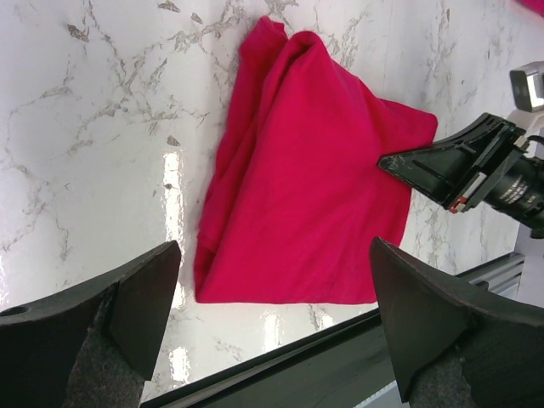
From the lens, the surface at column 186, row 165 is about 25.8 centimetres away.
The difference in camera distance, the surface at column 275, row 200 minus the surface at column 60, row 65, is 8.4 centimetres.
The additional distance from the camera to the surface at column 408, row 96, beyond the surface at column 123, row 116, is 17.5 centimetres.
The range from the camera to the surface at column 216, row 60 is 25.4 centimetres.
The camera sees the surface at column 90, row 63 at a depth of 20.8 centimetres.
